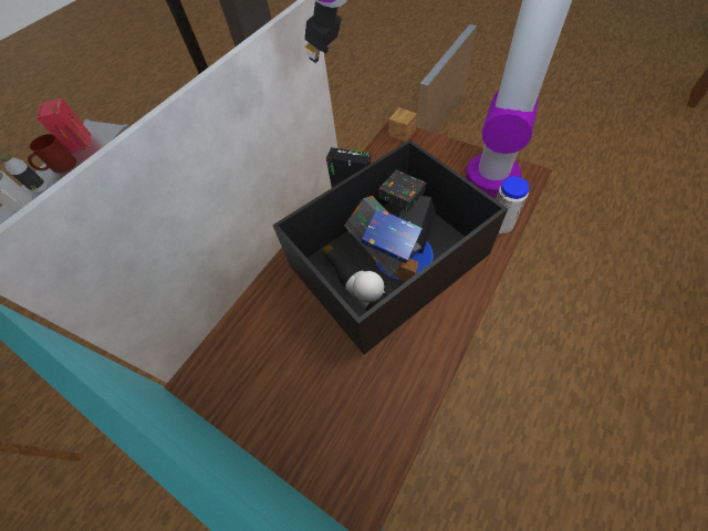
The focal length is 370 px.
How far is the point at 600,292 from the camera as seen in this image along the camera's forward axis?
162.3 centimetres

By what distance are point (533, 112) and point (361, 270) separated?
21.02 inches

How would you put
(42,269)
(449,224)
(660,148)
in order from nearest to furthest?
(42,269) → (449,224) → (660,148)

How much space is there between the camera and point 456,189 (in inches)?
34.16

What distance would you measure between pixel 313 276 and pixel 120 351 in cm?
61.1

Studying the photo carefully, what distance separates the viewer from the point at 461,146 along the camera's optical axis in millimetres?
1132

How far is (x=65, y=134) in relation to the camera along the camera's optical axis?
130.4cm

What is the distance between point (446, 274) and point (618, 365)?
44.03 inches

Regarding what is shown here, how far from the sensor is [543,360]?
1489 mm

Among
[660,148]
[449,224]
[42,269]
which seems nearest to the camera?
[42,269]

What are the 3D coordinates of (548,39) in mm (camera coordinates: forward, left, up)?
(696, -362, 422)

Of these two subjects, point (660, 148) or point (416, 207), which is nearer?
point (416, 207)

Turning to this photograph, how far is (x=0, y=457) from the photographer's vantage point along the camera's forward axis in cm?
146.0

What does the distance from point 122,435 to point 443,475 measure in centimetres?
123.3

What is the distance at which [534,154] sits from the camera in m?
2.097

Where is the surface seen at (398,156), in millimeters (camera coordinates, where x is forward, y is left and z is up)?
(919, -110, 269)

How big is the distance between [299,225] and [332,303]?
0.679 feet

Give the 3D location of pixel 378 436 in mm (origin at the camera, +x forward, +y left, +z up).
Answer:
(722, -48, -331)

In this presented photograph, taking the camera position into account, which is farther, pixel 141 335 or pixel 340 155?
pixel 141 335

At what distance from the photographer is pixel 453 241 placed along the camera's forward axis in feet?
3.102

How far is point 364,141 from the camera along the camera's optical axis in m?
2.274

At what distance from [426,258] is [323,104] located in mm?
726
